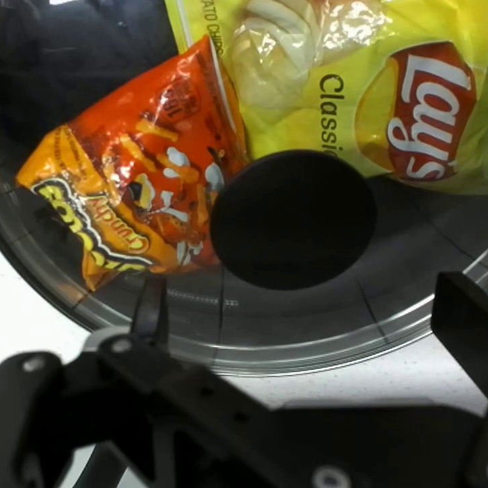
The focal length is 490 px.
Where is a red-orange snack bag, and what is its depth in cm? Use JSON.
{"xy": [129, 168], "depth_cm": 22.0}
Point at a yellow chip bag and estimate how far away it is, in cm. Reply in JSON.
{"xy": [394, 83], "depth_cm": 19.9}
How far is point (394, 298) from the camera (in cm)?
28.8
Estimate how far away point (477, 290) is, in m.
0.141
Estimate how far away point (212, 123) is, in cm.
22.6
